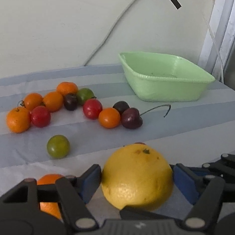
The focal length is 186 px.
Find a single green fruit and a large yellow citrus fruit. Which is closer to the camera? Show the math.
Single green fruit: pixel (58, 149), depth ~ 19.0 cm
Large yellow citrus fruit: pixel (137, 177), depth ~ 12.5 cm
Compare the depths: 12.5 < 19.0
Closer to the camera: large yellow citrus fruit
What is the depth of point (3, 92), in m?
0.300
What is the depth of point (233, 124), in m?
0.324
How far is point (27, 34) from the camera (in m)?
0.328
